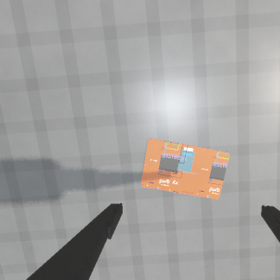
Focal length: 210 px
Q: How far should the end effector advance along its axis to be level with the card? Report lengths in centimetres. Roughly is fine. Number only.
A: 7
